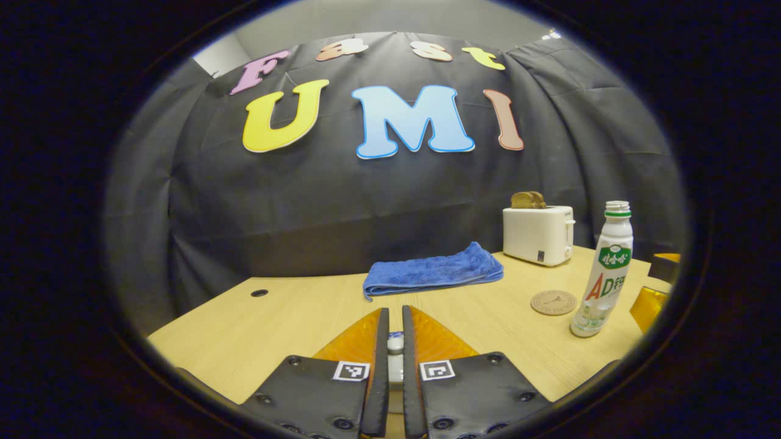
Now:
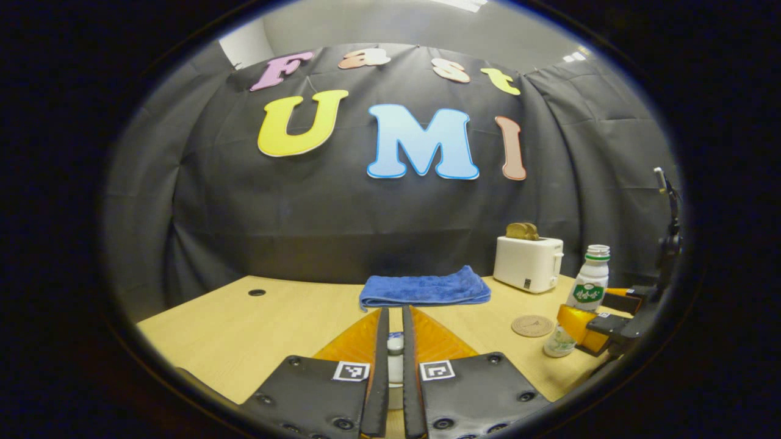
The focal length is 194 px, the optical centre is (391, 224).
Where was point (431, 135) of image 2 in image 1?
[420, 111]
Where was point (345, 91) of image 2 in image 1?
[326, 80]
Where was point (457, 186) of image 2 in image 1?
[454, 160]
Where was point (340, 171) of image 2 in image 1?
[329, 158]
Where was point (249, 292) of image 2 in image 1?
[251, 294]
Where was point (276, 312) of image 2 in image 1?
[278, 311]
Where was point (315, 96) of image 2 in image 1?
[295, 89]
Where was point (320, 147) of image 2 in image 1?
[306, 136]
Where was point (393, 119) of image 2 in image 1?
[378, 99]
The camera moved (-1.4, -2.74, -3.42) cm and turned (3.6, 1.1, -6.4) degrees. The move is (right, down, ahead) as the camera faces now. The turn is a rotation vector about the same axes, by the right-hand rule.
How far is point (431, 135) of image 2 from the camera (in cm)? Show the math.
In image 1: (420, 111)
Lens distortion: too large to triangulate
Depth by eye ≈ 61.7 cm
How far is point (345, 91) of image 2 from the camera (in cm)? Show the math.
In image 1: (326, 80)
Lens distortion: too large to triangulate
Depth by eye ≈ 62.3 cm
